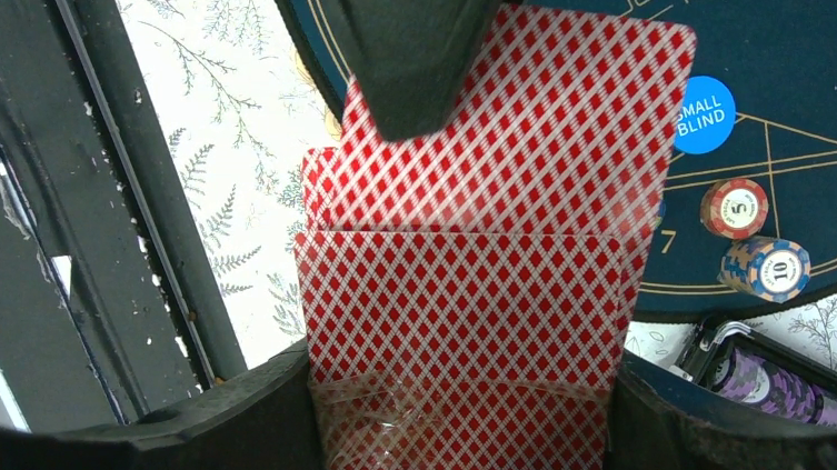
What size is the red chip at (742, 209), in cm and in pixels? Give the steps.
Real size ~ 4.5 cm
Opposite edges: (700, 209), (768, 209)
Apparent size = 768 - 700 = 68 px
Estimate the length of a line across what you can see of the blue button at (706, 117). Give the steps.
Real size ~ 4.9 cm
Opposite edges: (698, 154), (716, 80)
Apparent size = sqrt((716 - 698)**2 + (154 - 80)**2) = 76 px
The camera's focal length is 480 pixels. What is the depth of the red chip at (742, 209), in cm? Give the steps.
Distance from the camera = focal length * real size / apparent size = 480 * 4.5 / 68 = 31.8 cm
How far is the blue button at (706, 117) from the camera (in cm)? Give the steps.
Distance from the camera = focal length * real size / apparent size = 480 * 4.9 / 76 = 30.9 cm
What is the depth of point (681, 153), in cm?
32.4
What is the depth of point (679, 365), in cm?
33.8
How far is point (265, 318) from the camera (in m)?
0.332
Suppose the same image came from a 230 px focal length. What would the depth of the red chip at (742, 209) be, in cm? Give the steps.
Distance from the camera = focal length * real size / apparent size = 230 * 4.5 / 68 = 15.2 cm
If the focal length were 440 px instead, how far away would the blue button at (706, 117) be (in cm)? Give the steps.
Distance from the camera = focal length * real size / apparent size = 440 * 4.9 / 76 = 28.4 cm
